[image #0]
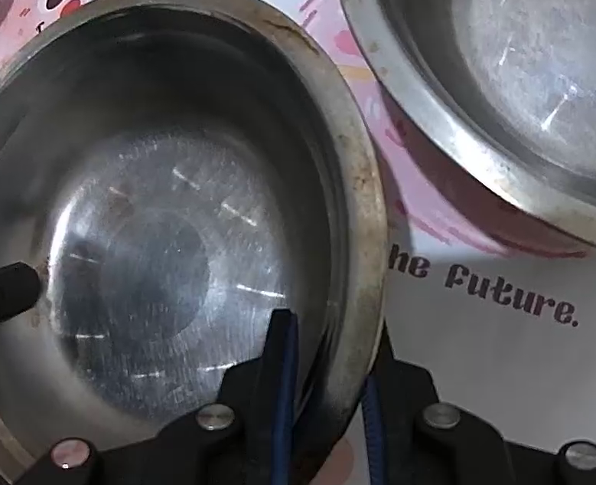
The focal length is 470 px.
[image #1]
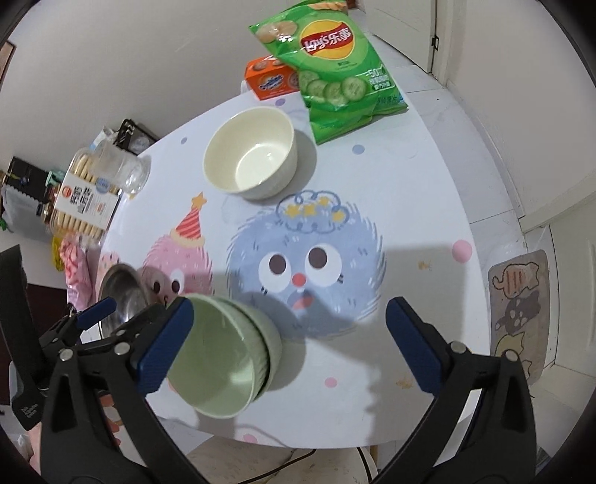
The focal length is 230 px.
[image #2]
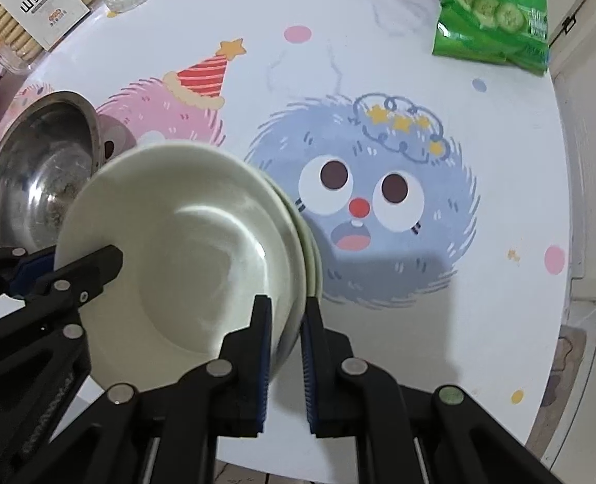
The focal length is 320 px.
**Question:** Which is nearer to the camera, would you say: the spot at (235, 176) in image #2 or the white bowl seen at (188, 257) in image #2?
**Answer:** The spot at (235, 176) in image #2.

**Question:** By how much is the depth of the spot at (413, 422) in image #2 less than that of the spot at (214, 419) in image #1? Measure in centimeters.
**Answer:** 16.9 cm.

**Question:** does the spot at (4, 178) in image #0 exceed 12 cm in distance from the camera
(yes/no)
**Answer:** Yes.

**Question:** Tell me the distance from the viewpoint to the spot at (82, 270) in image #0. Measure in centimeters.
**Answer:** 18.2 cm.

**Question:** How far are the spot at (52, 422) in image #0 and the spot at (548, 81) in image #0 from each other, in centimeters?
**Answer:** 22.9 cm.

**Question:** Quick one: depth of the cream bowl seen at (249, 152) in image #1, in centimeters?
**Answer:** 30.6 cm.

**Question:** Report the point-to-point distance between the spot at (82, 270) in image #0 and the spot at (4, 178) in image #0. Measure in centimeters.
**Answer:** 5.2 cm.

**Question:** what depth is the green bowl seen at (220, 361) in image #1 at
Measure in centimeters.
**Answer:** 23.0 cm.

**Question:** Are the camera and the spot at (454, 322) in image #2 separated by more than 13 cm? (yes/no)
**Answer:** Yes.

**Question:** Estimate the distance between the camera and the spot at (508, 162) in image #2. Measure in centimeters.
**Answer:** 22.1 cm.

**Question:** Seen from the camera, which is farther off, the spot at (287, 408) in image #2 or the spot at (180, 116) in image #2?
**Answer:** The spot at (180, 116) in image #2.

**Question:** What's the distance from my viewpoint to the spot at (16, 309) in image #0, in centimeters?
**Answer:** 17.1 cm.

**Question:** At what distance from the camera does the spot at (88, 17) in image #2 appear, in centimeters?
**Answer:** 28.9 cm.

